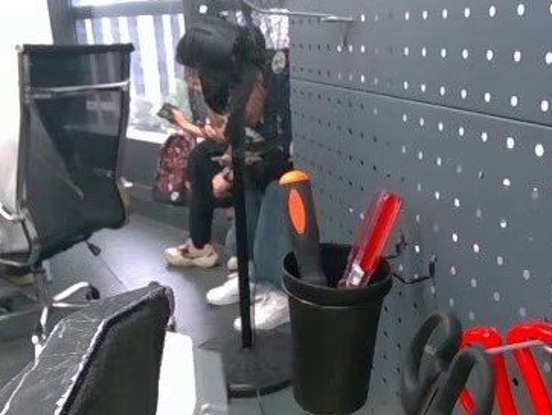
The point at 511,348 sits 31.3 cm from the camera.
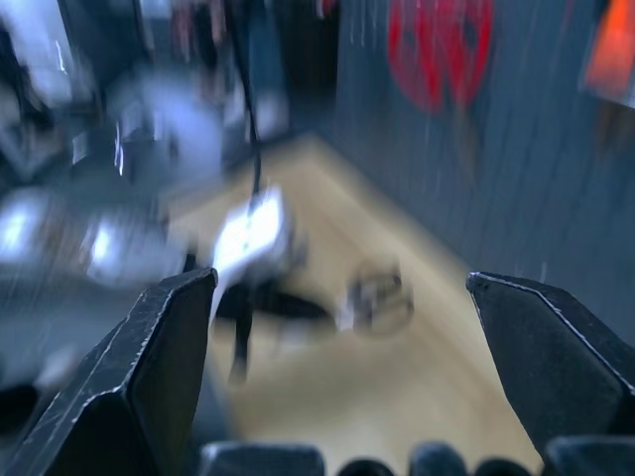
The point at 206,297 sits 9.8 cm from the camera.
